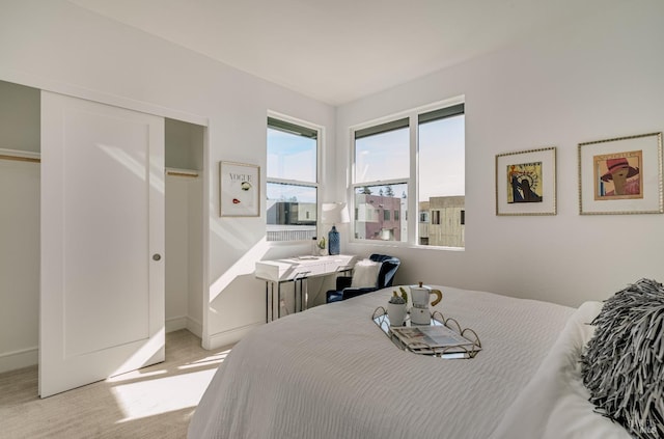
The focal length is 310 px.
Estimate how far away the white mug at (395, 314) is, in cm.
154.1
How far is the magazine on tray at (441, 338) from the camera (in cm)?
133.2
